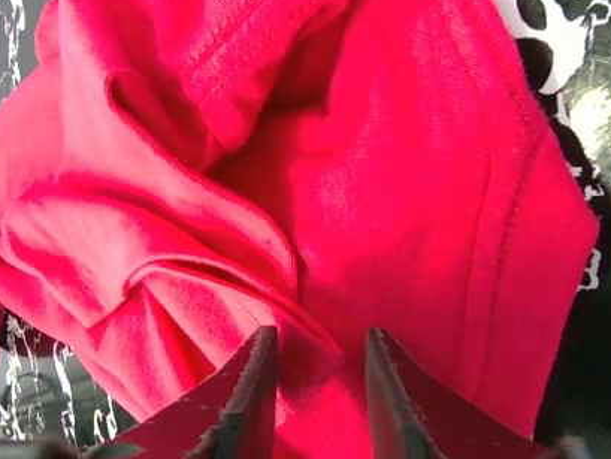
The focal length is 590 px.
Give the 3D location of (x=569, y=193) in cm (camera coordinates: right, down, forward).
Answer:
(5.1, -0.7, 11.0)

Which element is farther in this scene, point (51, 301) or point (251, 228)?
point (51, 301)

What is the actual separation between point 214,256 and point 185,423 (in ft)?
0.234

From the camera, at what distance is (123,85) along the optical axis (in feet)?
0.400

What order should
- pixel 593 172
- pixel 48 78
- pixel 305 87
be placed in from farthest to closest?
pixel 48 78 → pixel 305 87 → pixel 593 172

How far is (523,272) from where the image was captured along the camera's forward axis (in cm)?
11.6

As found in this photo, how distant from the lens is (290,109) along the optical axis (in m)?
0.141

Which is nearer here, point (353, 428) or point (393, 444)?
point (393, 444)

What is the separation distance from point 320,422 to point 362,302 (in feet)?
0.115

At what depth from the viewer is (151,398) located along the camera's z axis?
0.631 ft

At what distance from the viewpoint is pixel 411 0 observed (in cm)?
12.2

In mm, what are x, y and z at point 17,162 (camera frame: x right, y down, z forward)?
(-132, -31, 274)

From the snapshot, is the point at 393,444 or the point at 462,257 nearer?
the point at 393,444

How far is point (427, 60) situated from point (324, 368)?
7.4cm

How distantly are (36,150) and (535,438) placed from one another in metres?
0.225

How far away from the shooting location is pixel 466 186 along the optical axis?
0.395 feet

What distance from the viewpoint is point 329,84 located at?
0.440 feet

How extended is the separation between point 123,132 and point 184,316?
0.060 m

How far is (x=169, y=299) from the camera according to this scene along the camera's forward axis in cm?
17.4

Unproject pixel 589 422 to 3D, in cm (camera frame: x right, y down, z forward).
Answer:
(5.9, 4.0, 11.7)

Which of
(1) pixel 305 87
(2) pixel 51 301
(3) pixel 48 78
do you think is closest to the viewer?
(1) pixel 305 87

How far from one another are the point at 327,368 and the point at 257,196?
45mm

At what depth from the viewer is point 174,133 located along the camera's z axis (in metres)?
0.130
